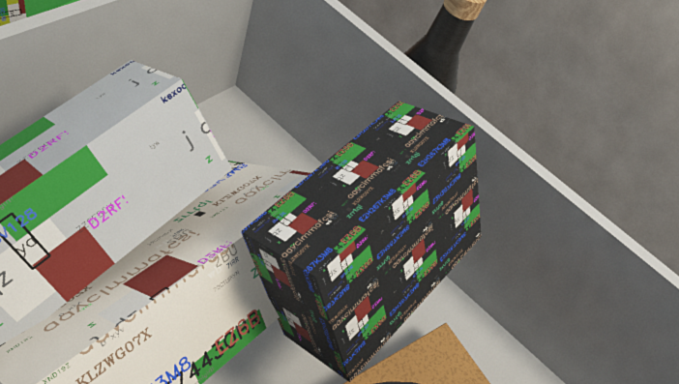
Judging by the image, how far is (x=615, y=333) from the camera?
502 mm

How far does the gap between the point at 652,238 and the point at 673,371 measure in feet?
1.50

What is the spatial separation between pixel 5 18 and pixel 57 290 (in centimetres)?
23.5

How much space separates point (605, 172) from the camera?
920mm

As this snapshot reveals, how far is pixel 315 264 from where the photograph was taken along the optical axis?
13.42 inches

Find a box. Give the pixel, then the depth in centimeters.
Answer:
(369,235), 35.8 centimeters

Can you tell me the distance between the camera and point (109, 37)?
0.48 m

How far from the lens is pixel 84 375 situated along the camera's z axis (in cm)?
32.6

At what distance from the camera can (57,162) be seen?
34.1 cm

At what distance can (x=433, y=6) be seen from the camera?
1090 millimetres

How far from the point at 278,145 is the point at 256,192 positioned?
0.20 meters

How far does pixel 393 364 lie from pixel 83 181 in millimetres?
272

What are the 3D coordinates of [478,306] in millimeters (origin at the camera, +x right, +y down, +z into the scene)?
(132, 108, 593)

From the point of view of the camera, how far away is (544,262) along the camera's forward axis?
51.5 centimetres

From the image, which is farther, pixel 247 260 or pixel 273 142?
pixel 273 142

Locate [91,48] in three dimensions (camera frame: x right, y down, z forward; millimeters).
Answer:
(-188, -108, 476)
